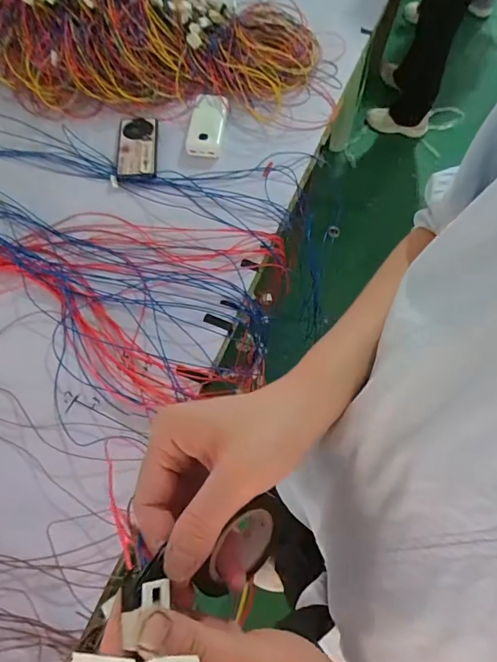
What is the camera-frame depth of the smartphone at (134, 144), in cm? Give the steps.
Edges: (140, 117), (138, 177)
Physical span parallel to the image plane ≈ 11.9 cm
Apparent span = √((140 − 138)² + (177 − 117)²) = 60 px
Focal length ≈ 430 px
Depth = focal length × physical span / apparent span = 430 × 11.9 / 60 = 85.3 cm
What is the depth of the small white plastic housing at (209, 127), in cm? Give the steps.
Edges: (212, 95), (200, 157)
Physical span parallel to the image plane ≈ 12.6 cm
Apparent span = √((212 − 200)² + (157 − 95)²) = 63 px
Depth = focal length × physical span / apparent span = 430 × 12.6 / 63 = 86.0 cm
